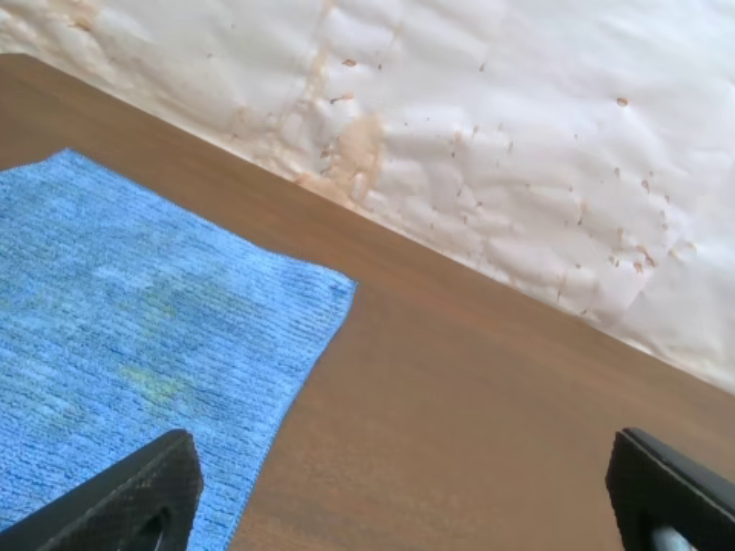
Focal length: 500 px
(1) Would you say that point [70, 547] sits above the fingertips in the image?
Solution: Nope.
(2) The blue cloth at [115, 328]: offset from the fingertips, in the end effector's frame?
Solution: 7.5 in to the left / 3.7 in down / 7.3 in forward.
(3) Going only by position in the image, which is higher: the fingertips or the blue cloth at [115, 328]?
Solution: The blue cloth at [115, 328].
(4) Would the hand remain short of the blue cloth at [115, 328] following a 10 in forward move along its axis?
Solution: Nope.
